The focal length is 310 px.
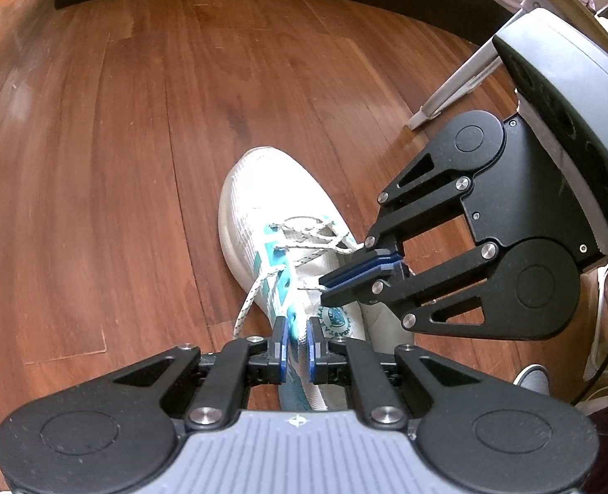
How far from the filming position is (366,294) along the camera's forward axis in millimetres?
167

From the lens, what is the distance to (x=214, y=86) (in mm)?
339

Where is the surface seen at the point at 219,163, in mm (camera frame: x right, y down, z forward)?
(-85, -85, 300)

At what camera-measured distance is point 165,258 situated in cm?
24.8

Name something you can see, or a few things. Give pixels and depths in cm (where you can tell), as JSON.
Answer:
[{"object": "white sneaker", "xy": [267, 206], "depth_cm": 22.7}, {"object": "metal frame leg", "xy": [452, 94]}]

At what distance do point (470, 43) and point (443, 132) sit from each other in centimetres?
103.0

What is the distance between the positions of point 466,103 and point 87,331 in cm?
72.8

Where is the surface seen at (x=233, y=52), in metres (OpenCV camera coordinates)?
(-0.100, -0.283, 0.377)

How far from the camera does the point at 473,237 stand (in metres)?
0.127

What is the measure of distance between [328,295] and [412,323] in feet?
0.202

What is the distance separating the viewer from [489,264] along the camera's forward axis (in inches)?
4.64

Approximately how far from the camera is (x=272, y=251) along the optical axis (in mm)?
203

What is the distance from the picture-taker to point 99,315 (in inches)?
8.29

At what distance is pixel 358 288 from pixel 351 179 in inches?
8.03

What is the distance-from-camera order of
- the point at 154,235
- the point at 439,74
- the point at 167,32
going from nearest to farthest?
1. the point at 154,235
2. the point at 167,32
3. the point at 439,74

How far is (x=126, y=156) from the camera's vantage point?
269 mm

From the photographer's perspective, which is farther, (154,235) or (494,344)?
(494,344)

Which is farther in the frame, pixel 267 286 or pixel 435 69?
pixel 435 69
